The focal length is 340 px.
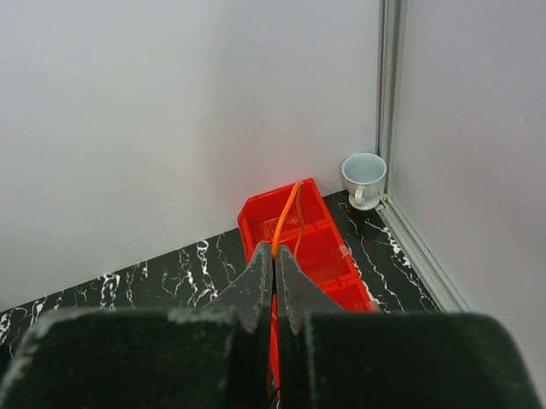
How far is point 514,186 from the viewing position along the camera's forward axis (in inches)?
15.56

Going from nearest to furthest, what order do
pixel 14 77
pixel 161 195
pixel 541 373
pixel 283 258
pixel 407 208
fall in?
pixel 541 373
pixel 283 258
pixel 14 77
pixel 161 195
pixel 407 208

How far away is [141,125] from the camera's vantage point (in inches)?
20.96

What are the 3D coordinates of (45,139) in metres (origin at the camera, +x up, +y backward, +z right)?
(0.095, -0.505, -0.335)

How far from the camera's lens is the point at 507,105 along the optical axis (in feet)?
1.210

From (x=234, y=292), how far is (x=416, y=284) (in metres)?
0.588

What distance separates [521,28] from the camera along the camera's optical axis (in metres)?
0.325

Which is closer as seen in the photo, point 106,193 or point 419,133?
point 419,133

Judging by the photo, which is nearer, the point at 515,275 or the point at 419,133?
the point at 515,275

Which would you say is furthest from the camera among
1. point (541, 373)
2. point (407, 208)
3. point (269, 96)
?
point (407, 208)

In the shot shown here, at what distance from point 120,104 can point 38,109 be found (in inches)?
4.17

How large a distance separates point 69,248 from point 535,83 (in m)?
0.768

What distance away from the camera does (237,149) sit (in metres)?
0.617

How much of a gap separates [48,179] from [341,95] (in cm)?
50.5

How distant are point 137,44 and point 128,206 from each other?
30.0 centimetres

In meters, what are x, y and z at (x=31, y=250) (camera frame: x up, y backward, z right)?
(-0.087, -0.649, -0.458)

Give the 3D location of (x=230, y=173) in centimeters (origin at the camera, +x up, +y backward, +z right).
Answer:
(5.8, -65.2, -8.1)

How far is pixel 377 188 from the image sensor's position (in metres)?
0.678

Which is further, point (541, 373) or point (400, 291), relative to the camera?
point (400, 291)

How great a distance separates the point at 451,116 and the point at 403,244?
0.277 metres

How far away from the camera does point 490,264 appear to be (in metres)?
0.486

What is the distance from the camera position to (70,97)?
0.473 metres

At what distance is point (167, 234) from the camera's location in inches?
28.49
